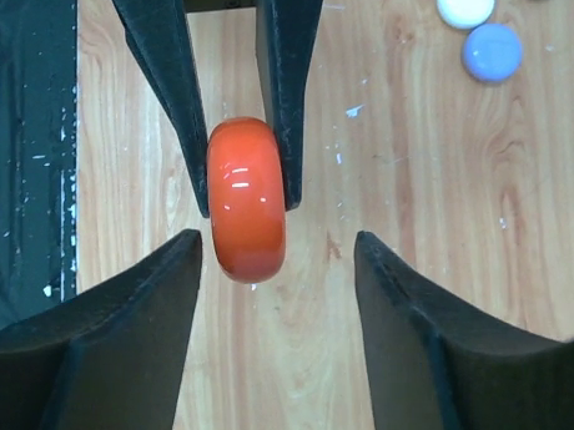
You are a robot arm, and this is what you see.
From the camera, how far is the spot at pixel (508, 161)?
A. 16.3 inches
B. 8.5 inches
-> A. 16.3 inches
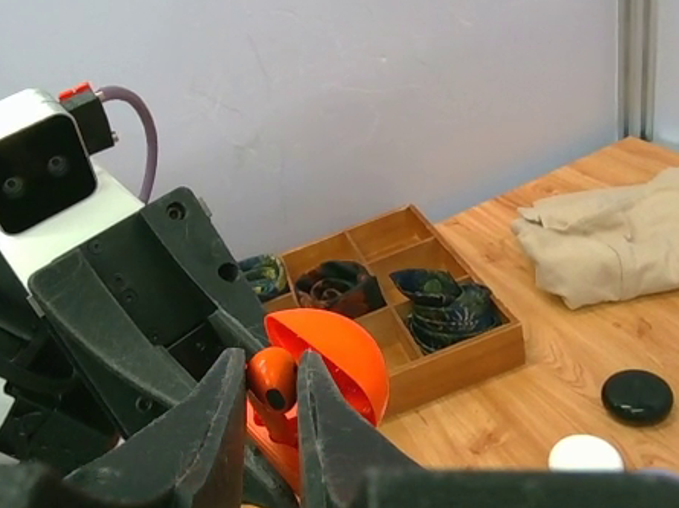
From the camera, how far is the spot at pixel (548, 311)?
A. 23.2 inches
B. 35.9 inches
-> A. 23.2 inches
